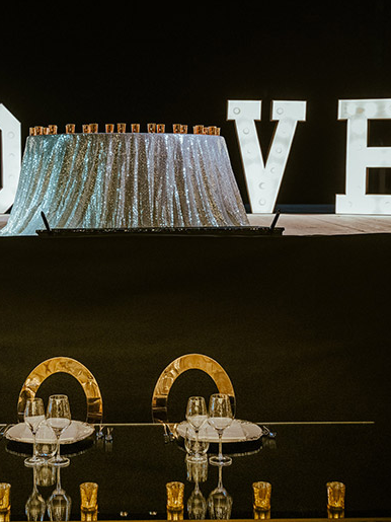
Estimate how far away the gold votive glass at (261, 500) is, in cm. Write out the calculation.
Edge pixels: (261, 481), (261, 519)
True size: about 8.2 cm
Apparent size = 519 - 481 = 38 px
Focal length: about 720 px
Depth = focal length * true size / apparent size = 720 * 8.2 / 38 = 155.4 cm
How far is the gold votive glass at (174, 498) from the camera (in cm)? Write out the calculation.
Edge pixels: (175, 481), (175, 520)
True size: about 8.4 cm
Apparent size = 520 - 481 = 39 px
Depth = focal length * true size / apparent size = 720 * 8.4 / 39 = 155.1 cm
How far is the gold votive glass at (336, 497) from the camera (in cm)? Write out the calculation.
Edge pixels: (335, 481), (337, 519)
True size: about 8.2 cm
Apparent size = sqrt((337 - 335)^2 + (519 - 481)^2) = 38 px
Depth = focal length * true size / apparent size = 720 * 8.2 / 38 = 155.4 cm
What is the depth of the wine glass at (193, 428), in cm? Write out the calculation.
Edge pixels: (196, 396), (197, 460)
True size: about 16.6 cm
Apparent size = sqrt((197 - 196)^2 + (460 - 396)^2) = 64 px
Depth = focal length * true size / apparent size = 720 * 16.6 / 64 = 186.8 cm
